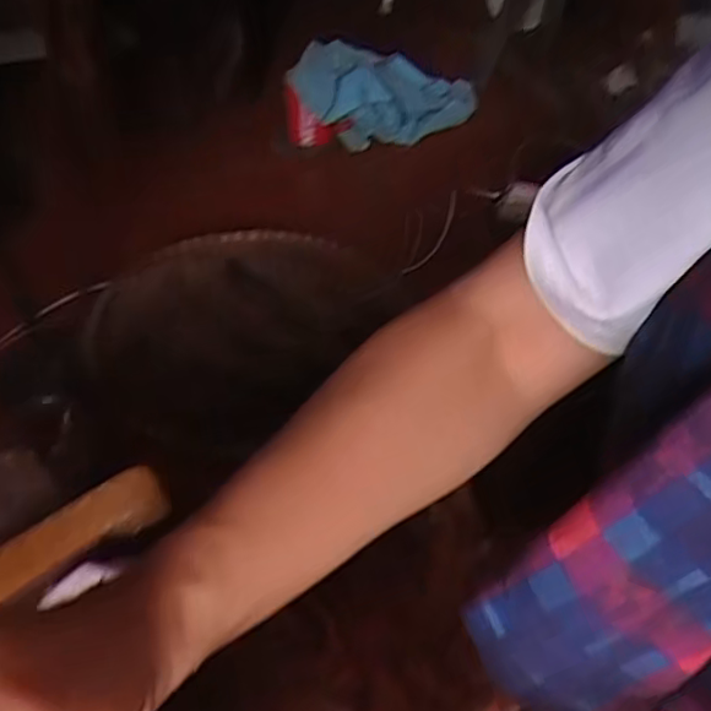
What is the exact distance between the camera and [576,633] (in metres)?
0.241

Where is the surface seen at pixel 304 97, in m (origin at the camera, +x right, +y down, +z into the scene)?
(-0.069, -0.348, 0.976)

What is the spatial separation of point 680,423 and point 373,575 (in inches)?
6.35

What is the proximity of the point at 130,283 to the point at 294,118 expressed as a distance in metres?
0.355

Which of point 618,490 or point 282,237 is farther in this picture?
point 282,237

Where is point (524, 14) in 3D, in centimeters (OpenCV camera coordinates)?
(27.3, -55.3, 117.0)

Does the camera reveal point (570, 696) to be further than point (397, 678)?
No

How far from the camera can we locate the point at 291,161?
3.367 feet

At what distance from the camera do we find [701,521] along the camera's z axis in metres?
0.213

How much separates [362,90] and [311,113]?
7.9 centimetres

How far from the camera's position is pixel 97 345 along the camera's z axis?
0.735 m

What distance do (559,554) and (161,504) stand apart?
0.284 meters

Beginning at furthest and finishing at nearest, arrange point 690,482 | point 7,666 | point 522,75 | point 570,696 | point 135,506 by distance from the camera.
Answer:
1. point 522,75
2. point 135,506
3. point 570,696
4. point 690,482
5. point 7,666

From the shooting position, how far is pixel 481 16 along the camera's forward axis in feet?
4.299

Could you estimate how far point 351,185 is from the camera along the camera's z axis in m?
1.086

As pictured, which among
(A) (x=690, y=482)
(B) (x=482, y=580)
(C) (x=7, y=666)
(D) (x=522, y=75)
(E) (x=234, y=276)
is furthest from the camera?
(D) (x=522, y=75)

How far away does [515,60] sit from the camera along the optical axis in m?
1.178

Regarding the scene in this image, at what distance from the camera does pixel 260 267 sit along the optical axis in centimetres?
84.1

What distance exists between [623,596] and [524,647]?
42mm

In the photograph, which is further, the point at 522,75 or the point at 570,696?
the point at 522,75

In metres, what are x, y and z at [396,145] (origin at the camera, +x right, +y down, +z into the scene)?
(0.060, -0.308, 1.060)

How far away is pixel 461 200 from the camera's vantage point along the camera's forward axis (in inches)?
35.25

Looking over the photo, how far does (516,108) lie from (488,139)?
7.9 cm
